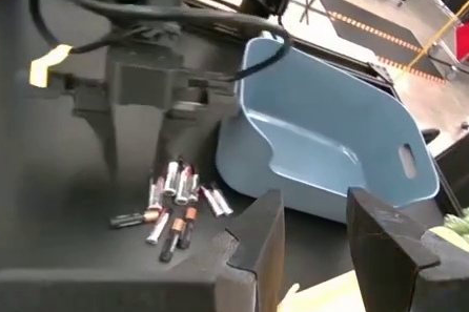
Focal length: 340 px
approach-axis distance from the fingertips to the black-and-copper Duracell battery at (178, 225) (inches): 7.8
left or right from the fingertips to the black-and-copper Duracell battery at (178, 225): left
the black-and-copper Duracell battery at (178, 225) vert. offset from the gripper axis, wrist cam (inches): down: 5.6
